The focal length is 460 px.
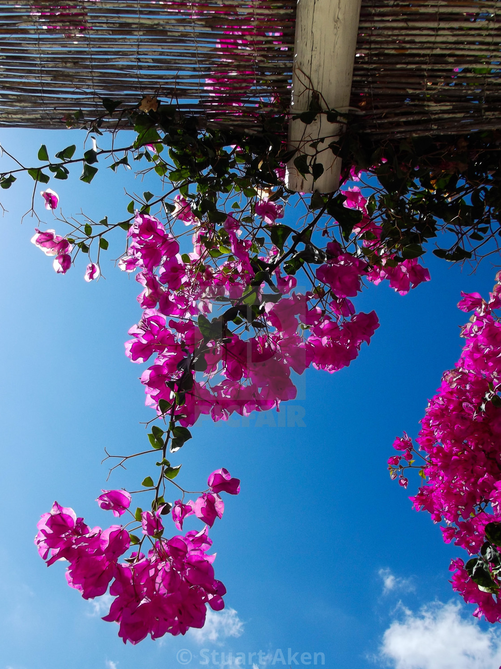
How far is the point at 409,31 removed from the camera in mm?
792

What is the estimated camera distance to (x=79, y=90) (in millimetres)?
915

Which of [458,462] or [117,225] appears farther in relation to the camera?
[458,462]

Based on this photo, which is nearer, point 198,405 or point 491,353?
point 198,405

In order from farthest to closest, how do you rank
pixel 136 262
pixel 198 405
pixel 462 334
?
pixel 462 334 → pixel 136 262 → pixel 198 405

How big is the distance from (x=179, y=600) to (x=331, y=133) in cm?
87

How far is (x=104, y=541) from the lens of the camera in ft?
2.59

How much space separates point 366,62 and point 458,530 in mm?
1473

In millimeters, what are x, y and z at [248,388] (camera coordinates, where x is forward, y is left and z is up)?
(941, 4, -110)

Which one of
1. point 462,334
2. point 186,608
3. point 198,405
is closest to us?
point 186,608

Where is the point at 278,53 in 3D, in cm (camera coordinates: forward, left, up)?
(82, -5, 50)

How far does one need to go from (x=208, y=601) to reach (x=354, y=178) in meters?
0.98

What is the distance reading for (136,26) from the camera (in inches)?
31.9

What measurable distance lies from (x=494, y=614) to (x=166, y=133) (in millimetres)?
1583

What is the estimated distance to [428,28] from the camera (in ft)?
2.59

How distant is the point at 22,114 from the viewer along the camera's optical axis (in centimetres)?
96

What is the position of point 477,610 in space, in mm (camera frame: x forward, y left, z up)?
(1416, -698, -847)

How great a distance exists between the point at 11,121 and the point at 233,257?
1.89ft

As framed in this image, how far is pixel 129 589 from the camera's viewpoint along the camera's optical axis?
2.44 feet

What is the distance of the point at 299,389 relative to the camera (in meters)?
1.03

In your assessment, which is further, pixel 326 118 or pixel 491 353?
pixel 491 353

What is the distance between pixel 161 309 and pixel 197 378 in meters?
0.17

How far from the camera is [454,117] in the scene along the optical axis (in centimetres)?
87
